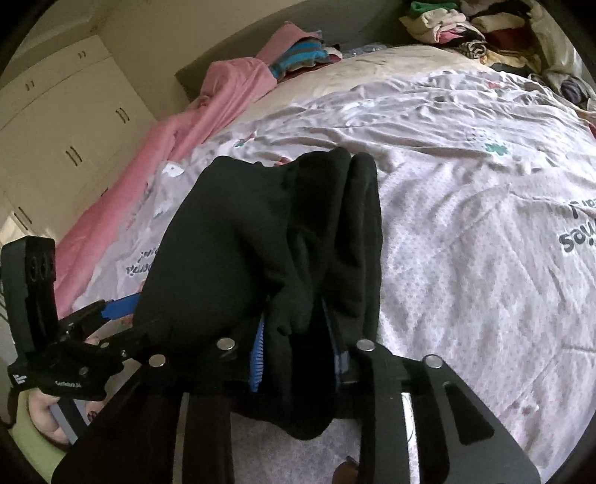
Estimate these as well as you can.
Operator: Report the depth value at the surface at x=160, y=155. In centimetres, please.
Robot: Approximately 71.3 centimetres
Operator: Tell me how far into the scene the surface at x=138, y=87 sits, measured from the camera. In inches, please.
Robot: Approximately 69.0 inches
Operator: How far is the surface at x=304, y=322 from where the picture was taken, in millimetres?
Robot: Approximately 109 millimetres
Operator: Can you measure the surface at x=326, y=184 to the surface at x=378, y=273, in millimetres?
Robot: Approximately 70 millimetres
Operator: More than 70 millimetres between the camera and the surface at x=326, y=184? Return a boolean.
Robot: True
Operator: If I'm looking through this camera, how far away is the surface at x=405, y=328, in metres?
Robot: Approximately 0.117 metres
